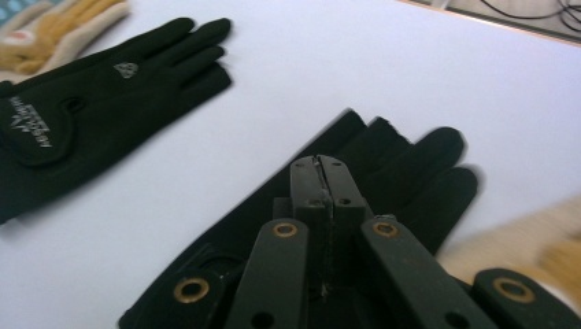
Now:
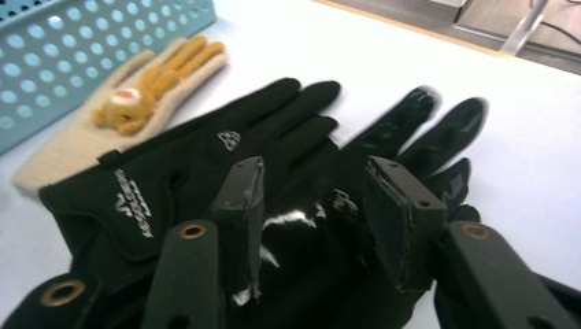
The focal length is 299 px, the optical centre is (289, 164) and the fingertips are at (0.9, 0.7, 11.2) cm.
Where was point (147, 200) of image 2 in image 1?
[45, 120]
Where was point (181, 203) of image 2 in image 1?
[80, 122]
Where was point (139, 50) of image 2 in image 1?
[35, 1]
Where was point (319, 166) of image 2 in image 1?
[209, 87]
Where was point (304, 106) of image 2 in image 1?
[198, 39]
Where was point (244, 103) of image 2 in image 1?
[141, 39]
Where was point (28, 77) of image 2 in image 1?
out of view
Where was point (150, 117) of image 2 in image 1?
[49, 57]
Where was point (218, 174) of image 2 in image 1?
[115, 98]
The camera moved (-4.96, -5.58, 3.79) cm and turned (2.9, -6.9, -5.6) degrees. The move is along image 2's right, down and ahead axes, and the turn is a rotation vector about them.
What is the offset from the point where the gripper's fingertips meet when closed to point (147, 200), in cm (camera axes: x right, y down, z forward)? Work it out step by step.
In image 1: (45, 120)
Lens distortion: small
With the camera's turn undone = (45, 120) rotated by (-2.9, 6.9, 5.6) degrees = (105, 119)
Disparity in y = 119 − 200 = -81 px
Pixels from centre = 119 − 164 = -45 px
Depth = (focal length × move down − pixels from centre × move ahead) ÷ disparity = (299 × (-5.58) − (-45) × 3.79) ÷ (-81) = (-1668.42 − (-170.55)) ÷ (-81) = -1497.87 ÷ (-81) = 18.5 cm
Right of the camera = (x − centre x) × depth ÷ focal length = (147 − 289) × 18.5 ÷ 299 = -8.8 cm
Down from the camera = (y − centre y) × depth ÷ focal length = (200 − 164) × 18.5 ÷ 299 = 2.2 cm
Offset = (right, down, depth) − fingertips = (-8.8, 2.2, 18.5) − (0.9, 0.7, 11.2) = (-9.7, 1.5, 7.3) cm
Between the fingers? no
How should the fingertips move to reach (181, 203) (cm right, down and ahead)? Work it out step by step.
In image 1: (80, 122)
Lens distortion: small
With the camera's turn undone = (80, 122) rotated by (-2.9, 6.9, 5.6) degrees = (135, 123)
Disparity in y = 123 − 203 = -80 px
Pixels from centre = 123 − 164 = -41 px
Depth = (focal length × move down − pixels from centre × move ahead) ÷ disparity = (299 × (-5.58) − (-41) × 3.79) ÷ (-80) = (-1668.42 − (-155.39)) ÷ (-80) = -1513.03 ÷ (-80) = 18.9 cm
Right of the camera = (x − centre x) × depth ÷ focal length = (181 − 289) × 18.9 ÷ 299 = -6.8 cm
Down from the camera = (y − centre y) × depth ÷ focal length = (203 − 164) × 18.9 ÷ 299 = 2.5 cm
Offset = (right, down, depth) − fingertips = (-6.8, 2.5, 18.9) − (0.9, 0.7, 11.2) = (-7.7, 1.8, 7.7) cm
Between the fingers? no
